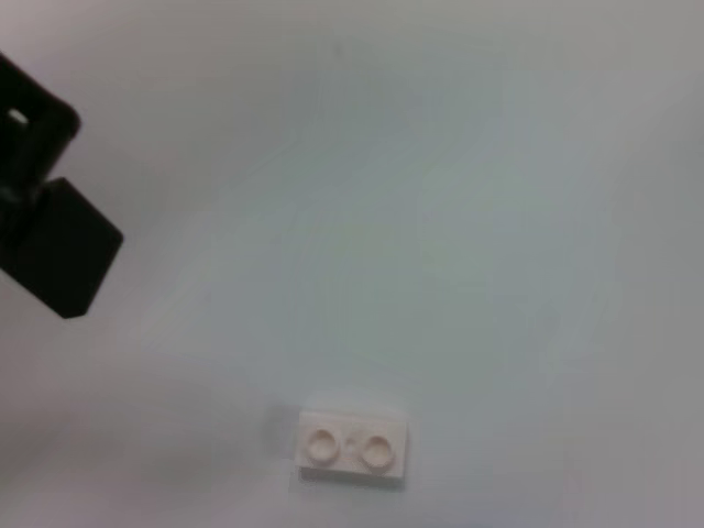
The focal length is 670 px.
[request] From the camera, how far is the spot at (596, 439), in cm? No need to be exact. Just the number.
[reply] 20
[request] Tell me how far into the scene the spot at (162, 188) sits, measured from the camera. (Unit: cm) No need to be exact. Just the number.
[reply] 21
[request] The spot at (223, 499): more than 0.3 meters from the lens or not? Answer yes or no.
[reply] No.
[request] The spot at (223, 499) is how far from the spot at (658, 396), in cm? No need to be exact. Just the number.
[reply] 13
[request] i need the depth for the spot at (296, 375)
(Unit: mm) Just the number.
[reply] 204
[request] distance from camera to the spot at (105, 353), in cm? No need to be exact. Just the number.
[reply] 21
